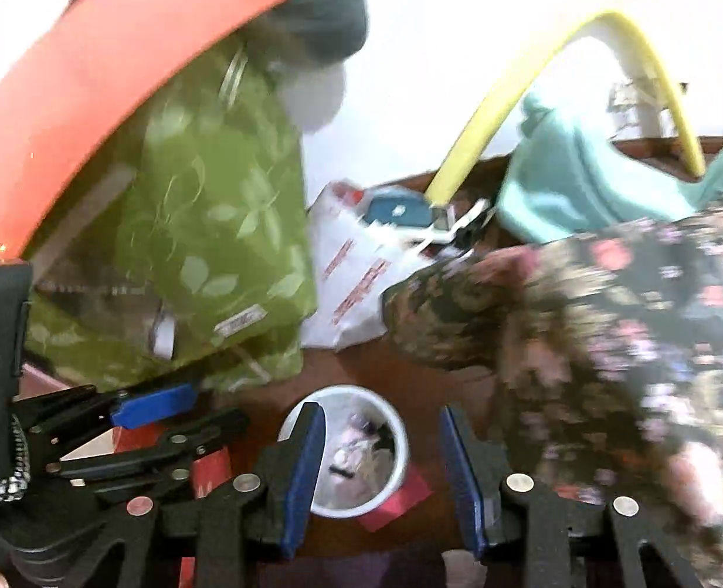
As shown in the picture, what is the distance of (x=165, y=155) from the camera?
0.221 meters

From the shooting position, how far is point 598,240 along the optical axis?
0.194m

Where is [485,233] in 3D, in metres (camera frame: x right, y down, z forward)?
(0.285, -0.144, 0.798)

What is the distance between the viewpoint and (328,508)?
425 millimetres

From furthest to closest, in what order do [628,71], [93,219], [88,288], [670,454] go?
[628,71]
[88,288]
[93,219]
[670,454]

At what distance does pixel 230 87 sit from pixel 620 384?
43.7 cm

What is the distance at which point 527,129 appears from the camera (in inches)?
22.83

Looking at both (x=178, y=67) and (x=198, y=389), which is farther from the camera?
(x=198, y=389)

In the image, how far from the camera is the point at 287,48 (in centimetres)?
46.1

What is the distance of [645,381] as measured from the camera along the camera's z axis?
5.48 inches

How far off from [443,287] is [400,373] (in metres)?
0.433

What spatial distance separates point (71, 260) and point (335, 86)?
0.571 metres

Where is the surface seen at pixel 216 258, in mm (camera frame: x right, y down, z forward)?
(-132, -34, 312)

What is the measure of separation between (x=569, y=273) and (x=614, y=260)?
3.6cm

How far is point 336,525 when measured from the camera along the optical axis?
57.6 cm

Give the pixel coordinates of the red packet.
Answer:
(401, 498)

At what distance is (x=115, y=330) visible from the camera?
36.0cm

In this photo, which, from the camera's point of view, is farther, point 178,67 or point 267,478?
point 178,67
